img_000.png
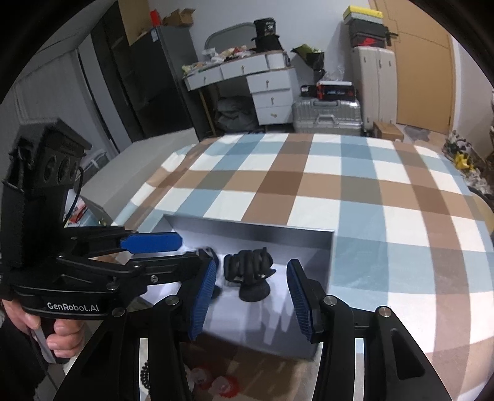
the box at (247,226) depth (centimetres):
16.3
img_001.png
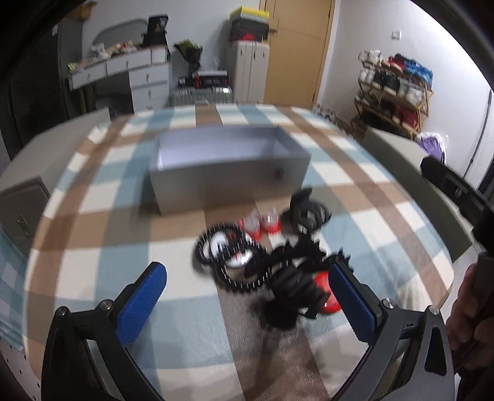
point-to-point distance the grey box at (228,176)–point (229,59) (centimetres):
174.3
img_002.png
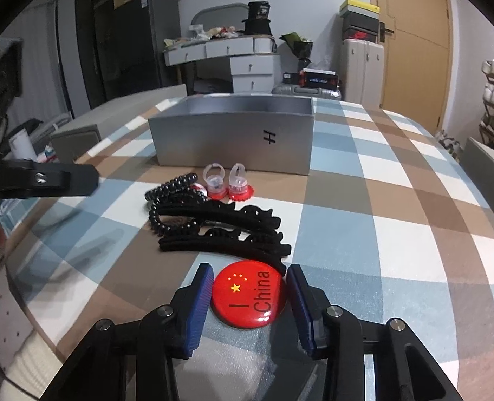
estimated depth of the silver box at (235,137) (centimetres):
21.0
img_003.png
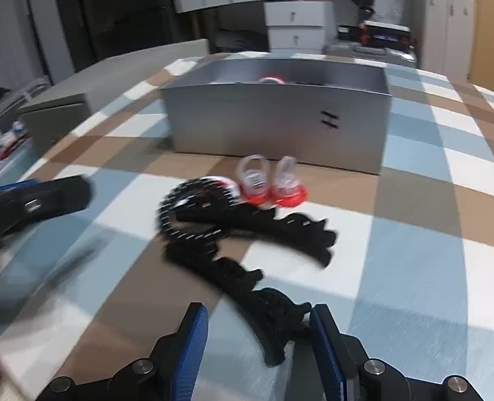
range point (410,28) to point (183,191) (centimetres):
196.8
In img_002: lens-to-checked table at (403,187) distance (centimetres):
19.3
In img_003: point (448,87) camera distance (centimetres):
38.1
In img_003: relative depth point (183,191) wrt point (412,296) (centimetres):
6.9
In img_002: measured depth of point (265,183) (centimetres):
20.9
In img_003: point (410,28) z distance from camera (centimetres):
139.1
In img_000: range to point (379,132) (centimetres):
95.7
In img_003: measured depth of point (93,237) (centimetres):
18.6
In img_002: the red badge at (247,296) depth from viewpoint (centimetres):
10.8
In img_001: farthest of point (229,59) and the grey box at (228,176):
point (229,59)
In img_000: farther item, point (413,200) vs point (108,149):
point (108,149)
